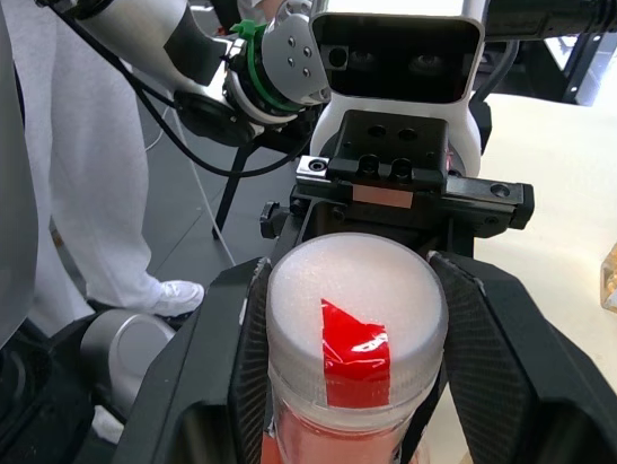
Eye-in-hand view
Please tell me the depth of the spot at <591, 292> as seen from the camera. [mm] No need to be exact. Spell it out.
Three hundred forty-nine millimetres.
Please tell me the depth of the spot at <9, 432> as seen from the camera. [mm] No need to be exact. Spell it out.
Two hundred ninety-five millimetres.
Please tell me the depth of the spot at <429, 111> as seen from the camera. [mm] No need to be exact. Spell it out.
One hundred thirty-seven millimetres.
